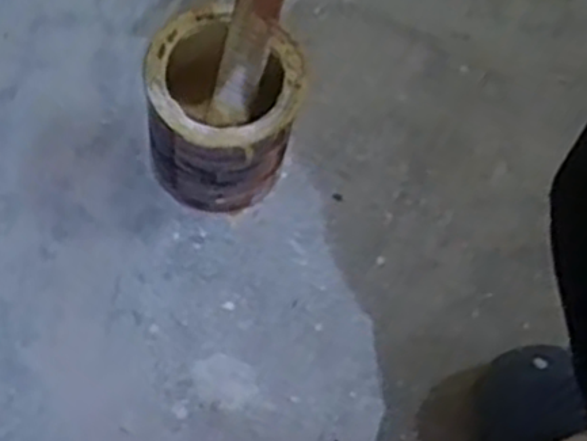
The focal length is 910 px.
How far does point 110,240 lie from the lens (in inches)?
26.37

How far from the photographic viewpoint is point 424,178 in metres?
0.734

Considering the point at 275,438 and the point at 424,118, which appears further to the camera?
the point at 424,118

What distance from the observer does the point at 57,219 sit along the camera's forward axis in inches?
26.52

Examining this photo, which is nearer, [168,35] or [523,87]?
[168,35]

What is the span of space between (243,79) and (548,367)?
0.902ft

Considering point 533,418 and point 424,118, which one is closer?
point 533,418

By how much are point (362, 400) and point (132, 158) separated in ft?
0.821

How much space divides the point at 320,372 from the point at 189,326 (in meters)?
0.100

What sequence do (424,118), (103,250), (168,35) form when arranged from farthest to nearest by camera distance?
1. (424,118)
2. (103,250)
3. (168,35)

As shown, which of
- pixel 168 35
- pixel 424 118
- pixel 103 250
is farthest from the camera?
pixel 424 118

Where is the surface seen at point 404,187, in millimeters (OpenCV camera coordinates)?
(85, -25, 728)

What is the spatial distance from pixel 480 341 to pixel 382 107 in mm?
193

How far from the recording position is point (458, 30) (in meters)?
0.769

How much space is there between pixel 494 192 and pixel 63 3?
0.378 metres

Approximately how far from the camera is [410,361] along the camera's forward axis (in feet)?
2.240

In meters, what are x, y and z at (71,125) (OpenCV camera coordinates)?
(-0.175, -0.075, 0.705)

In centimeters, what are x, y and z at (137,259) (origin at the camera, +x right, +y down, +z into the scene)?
(-11.6, 2.9, 67.1)

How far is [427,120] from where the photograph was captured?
0.742 m

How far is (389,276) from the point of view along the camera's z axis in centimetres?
70.0

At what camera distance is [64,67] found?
717 mm

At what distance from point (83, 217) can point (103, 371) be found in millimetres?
117

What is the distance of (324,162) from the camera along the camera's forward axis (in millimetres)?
720
